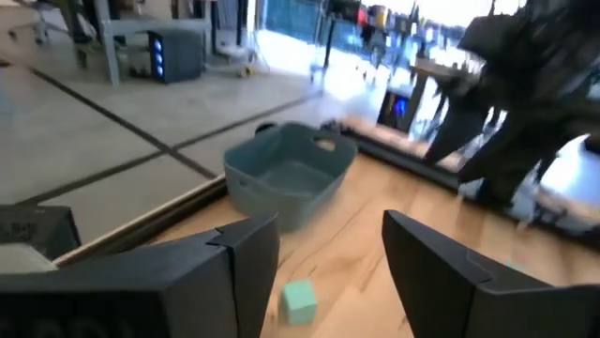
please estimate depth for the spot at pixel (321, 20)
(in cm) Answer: 457.4 centimetres
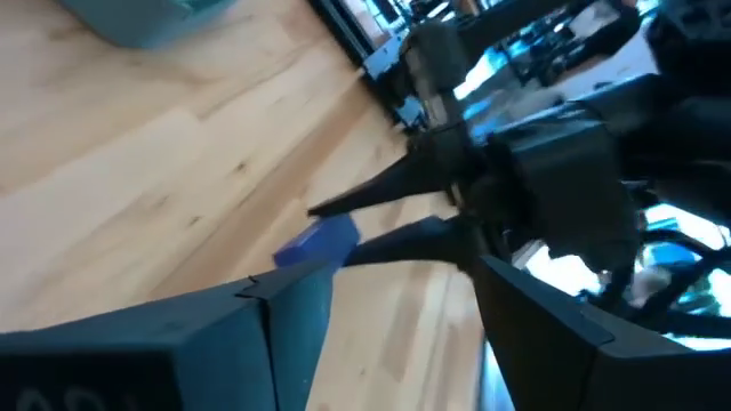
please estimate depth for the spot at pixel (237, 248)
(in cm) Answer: 31.4 centimetres
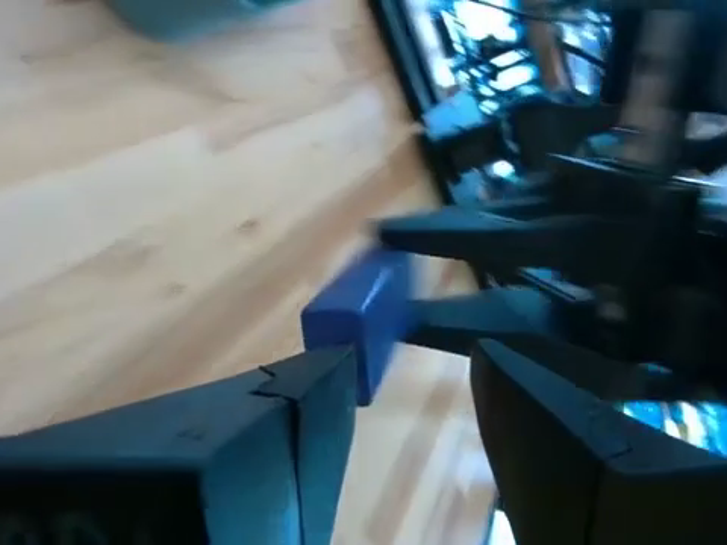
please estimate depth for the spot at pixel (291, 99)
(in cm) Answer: 39.9 centimetres
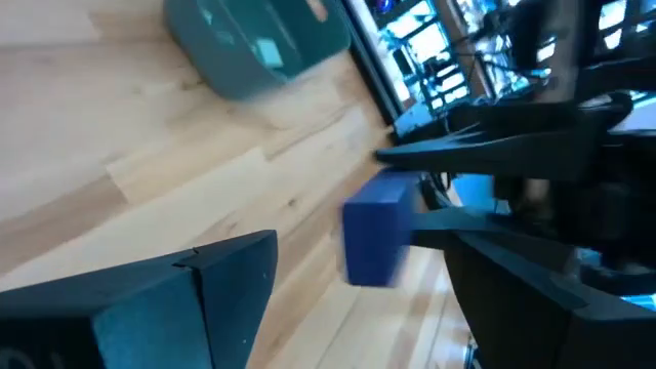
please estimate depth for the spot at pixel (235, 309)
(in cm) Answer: 7.3 centimetres
